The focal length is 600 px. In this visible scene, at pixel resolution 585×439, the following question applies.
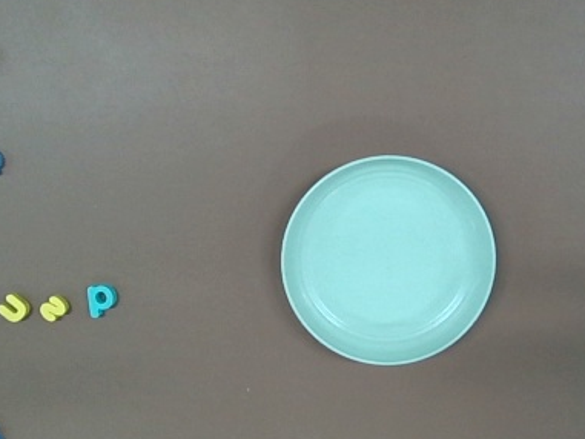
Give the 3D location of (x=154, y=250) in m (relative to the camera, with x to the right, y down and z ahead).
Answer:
(-0.131, 0.031, 0.591)

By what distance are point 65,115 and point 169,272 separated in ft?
0.568

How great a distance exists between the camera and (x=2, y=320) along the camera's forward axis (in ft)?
2.029

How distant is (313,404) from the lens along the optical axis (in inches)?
23.41

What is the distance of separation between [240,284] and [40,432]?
263 mm

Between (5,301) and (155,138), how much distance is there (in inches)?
8.76

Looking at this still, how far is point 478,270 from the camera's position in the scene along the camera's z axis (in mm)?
543

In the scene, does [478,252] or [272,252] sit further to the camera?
[272,252]

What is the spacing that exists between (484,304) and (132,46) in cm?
40.1

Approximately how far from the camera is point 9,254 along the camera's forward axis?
60.8cm

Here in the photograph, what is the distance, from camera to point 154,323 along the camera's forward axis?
1.974 feet

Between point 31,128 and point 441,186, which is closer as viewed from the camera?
point 441,186

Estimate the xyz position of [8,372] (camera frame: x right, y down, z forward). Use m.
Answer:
(-0.284, 0.155, 0.626)

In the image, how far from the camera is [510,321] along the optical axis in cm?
56.0

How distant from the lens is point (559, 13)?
1.701ft

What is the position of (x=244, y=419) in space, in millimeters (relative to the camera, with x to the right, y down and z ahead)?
(-48, 204, 605)

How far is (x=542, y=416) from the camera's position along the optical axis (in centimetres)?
56.9

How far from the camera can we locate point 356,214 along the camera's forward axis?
21.96 inches

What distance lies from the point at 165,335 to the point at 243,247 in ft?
0.393

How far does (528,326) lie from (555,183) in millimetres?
142

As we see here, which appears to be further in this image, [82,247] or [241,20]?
[82,247]
